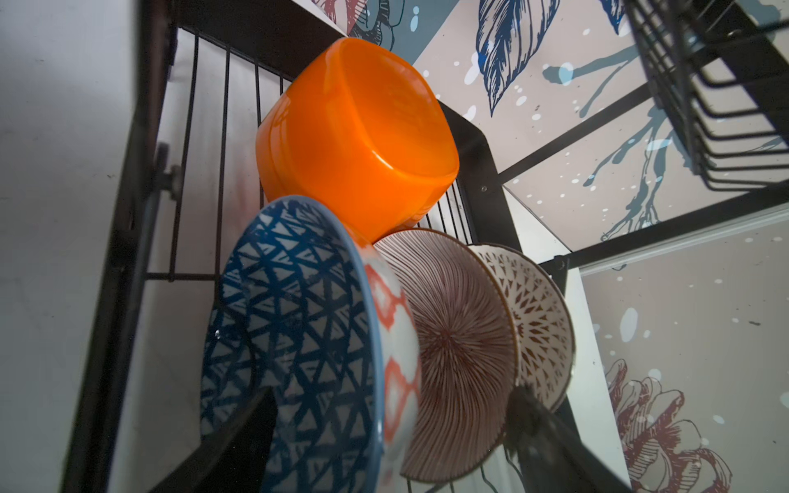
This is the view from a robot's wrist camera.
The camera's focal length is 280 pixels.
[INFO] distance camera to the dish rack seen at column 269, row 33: 0.19 m
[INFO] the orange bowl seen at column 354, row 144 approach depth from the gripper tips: 0.08 m
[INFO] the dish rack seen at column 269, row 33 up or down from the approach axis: up
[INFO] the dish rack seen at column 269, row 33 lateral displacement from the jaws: left: 0.08 m
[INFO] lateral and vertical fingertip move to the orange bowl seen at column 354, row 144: left: 0.02 m, up: 0.07 m
